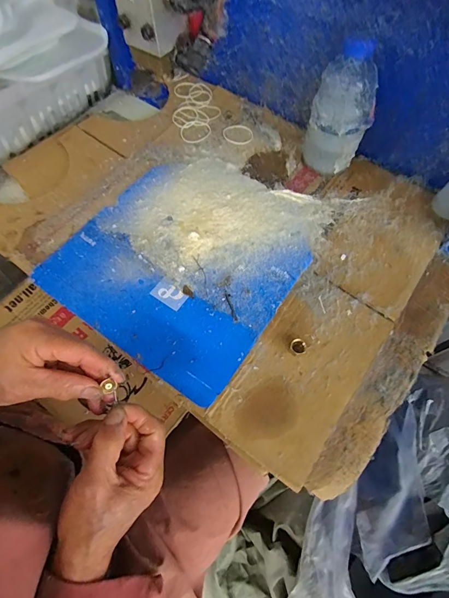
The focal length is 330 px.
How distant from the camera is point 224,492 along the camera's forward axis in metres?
0.42

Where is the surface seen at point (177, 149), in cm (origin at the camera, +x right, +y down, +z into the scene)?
(-7.9, -25.1, 54.8)

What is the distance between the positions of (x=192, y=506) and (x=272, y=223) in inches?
15.39

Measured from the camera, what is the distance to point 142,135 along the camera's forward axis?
57.2cm

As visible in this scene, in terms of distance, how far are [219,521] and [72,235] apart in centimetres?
43.1

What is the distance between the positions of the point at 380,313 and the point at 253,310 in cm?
17.0

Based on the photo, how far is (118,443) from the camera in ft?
0.92

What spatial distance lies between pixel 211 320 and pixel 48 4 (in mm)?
560

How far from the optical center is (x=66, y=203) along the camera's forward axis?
0.50 m

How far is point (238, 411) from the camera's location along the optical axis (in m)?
0.38

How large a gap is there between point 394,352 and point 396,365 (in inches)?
0.65

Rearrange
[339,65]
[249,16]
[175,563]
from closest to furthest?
[175,563] → [339,65] → [249,16]

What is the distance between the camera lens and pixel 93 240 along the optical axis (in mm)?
468

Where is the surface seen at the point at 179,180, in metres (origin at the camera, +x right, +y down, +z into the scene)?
(-0.070, -0.186, 0.513)

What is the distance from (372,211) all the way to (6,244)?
1.778ft

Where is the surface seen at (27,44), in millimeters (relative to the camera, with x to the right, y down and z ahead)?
(-282, -364, 466)

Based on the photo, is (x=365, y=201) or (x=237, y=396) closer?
(x=237, y=396)

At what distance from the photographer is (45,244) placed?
0.47m

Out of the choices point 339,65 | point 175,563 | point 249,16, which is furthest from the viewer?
point 249,16

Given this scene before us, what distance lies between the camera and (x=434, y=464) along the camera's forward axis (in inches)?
22.50

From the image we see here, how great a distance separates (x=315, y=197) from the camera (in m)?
0.51

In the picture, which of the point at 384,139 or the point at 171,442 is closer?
the point at 171,442

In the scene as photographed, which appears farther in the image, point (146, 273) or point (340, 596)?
point (340, 596)
